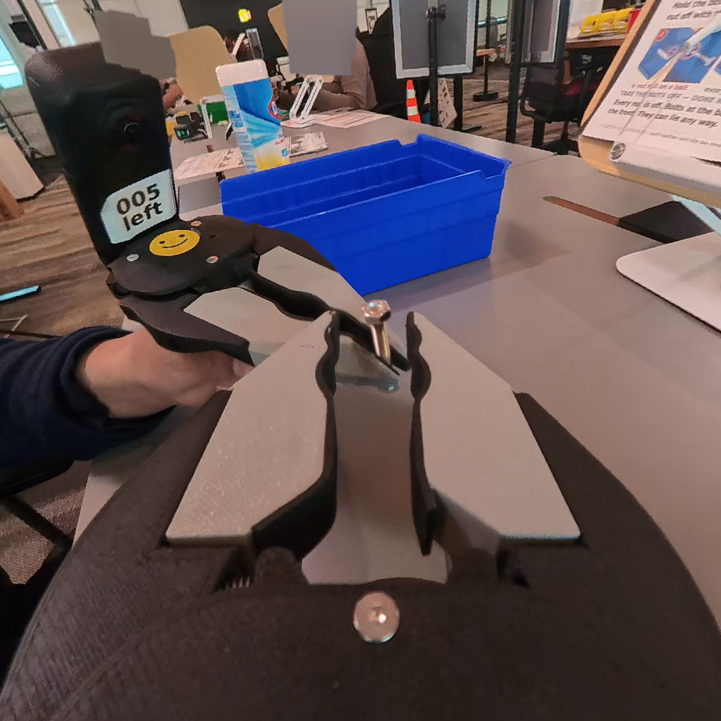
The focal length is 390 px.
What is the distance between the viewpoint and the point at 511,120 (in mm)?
988

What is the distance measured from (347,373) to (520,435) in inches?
3.45

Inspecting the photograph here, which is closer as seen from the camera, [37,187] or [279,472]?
[279,472]

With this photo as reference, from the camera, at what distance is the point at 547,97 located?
2.39 meters

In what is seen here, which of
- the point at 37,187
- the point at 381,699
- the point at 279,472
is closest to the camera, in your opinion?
the point at 381,699

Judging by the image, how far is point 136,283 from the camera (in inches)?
7.28

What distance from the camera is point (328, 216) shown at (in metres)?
0.34

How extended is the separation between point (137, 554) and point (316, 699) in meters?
0.04

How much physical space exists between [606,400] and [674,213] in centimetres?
34.8

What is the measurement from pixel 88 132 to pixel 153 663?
0.609 feet

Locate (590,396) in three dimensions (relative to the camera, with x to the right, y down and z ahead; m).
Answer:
(0.163, 0.025, 0.266)

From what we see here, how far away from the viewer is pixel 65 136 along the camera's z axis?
152 millimetres

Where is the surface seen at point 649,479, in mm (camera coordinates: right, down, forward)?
(166, 67, 216)

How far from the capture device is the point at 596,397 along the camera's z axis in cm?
26.5

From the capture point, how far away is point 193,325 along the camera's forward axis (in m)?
0.17

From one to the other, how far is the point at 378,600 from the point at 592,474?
0.05 meters

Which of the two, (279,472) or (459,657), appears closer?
(459,657)

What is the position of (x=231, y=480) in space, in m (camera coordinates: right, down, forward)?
(-0.024, 0.022, 0.074)

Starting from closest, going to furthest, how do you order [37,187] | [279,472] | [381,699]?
1. [381,699]
2. [279,472]
3. [37,187]

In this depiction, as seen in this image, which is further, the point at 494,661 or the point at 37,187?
the point at 37,187

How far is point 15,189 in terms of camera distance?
457.2cm

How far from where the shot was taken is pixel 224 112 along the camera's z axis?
161.8 centimetres

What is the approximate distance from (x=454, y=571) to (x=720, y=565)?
209 millimetres
